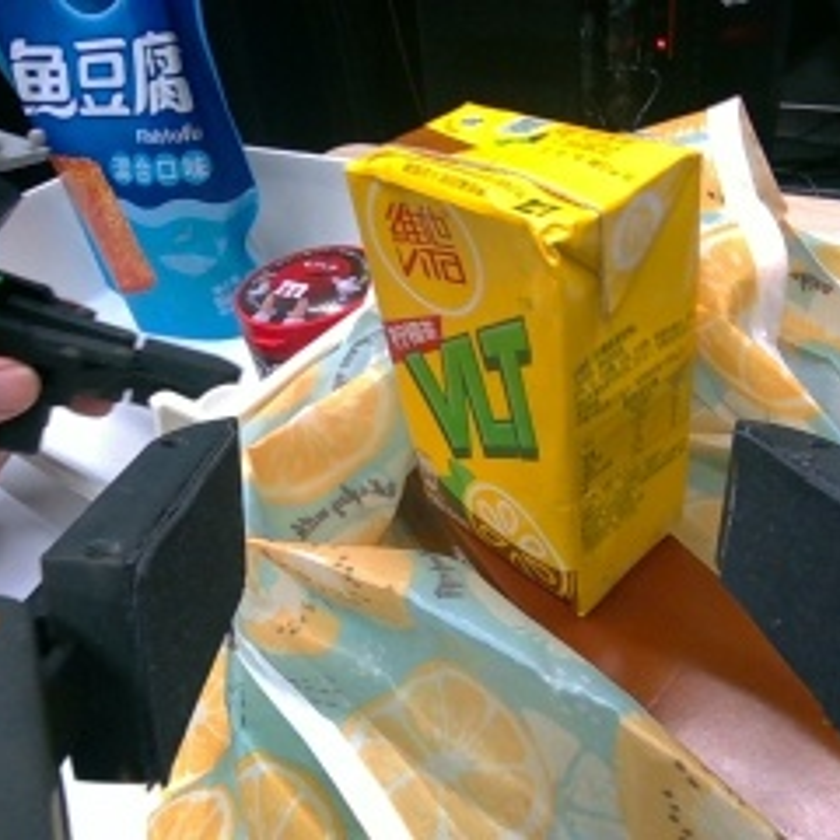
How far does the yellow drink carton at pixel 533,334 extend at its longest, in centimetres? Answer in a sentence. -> At full length, the yellow drink carton at pixel 533,334 measures close to 10.6 cm.
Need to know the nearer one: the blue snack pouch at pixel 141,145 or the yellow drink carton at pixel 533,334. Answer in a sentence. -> From the camera's viewpoint, the closer of the blue snack pouch at pixel 141,145 and the yellow drink carton at pixel 533,334 is the yellow drink carton.
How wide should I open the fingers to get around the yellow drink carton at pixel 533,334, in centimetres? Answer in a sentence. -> A grasp on the yellow drink carton at pixel 533,334 requires a jaw opening of about 7.1 cm.
